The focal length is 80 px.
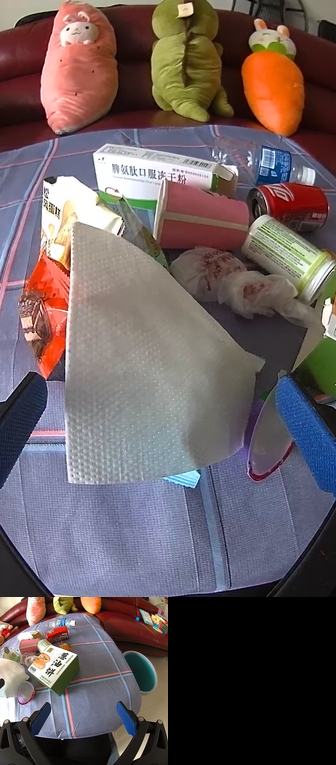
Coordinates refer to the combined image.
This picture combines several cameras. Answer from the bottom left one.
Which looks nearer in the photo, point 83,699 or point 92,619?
point 83,699

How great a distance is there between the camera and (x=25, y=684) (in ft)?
0.621

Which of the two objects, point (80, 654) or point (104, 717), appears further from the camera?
point (80, 654)

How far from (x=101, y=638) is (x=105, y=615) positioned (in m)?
0.582

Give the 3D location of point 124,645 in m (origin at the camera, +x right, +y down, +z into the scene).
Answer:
(0.396, -0.341, 0.644)

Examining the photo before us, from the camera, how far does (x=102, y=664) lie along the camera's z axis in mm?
243

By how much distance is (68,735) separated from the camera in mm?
162

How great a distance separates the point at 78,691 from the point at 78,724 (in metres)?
0.085

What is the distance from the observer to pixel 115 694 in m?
0.202

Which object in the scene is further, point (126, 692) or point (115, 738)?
point (115, 738)

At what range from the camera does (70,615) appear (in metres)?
0.442

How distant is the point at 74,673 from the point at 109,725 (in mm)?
163

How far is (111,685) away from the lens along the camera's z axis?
214 millimetres

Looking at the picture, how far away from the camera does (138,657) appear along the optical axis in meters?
0.354

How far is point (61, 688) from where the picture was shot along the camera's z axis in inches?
7.25

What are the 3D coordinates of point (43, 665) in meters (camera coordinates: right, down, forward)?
(-0.096, -0.037, 0.168)

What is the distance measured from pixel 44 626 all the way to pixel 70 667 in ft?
1.507
